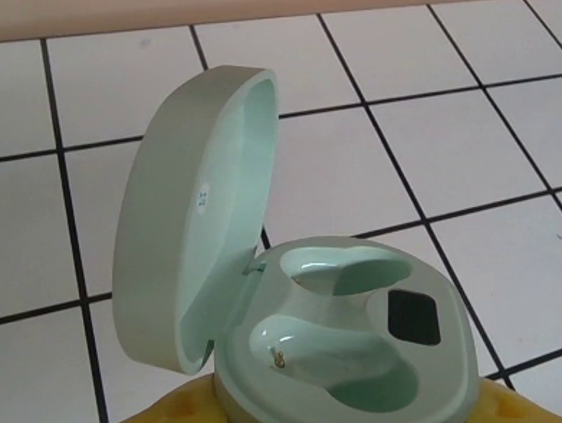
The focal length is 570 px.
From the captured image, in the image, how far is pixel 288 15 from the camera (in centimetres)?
44.8

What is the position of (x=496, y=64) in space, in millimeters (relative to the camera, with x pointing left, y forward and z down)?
(-172, 439, -117)

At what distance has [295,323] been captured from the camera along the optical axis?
0.089m

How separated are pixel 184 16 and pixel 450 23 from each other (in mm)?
214

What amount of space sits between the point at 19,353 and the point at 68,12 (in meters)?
0.230

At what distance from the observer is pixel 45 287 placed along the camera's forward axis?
0.978ft

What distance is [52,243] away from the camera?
31.2 cm

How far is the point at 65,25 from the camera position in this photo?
0.398 m

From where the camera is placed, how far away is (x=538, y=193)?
370 mm

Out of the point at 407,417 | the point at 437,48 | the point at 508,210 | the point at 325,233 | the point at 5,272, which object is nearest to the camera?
the point at 407,417

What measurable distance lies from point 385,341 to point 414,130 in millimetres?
322

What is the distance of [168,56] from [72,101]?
7.3cm

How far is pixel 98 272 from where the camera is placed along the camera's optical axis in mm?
306

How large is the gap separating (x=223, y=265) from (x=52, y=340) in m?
0.209

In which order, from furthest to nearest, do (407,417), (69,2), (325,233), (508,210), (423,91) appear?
(423,91) → (69,2) → (508,210) → (325,233) → (407,417)

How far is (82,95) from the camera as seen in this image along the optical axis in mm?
371

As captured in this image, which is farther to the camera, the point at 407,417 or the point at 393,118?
the point at 393,118

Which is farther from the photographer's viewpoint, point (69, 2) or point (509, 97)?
point (509, 97)

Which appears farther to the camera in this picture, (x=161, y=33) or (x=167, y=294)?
(x=161, y=33)

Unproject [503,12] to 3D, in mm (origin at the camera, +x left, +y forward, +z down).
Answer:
(-194, 479, -174)

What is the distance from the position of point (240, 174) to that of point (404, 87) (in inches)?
12.80

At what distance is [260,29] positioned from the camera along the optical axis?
1.396 feet

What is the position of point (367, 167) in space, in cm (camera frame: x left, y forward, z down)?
(-5.6, 36.5, -2.8)
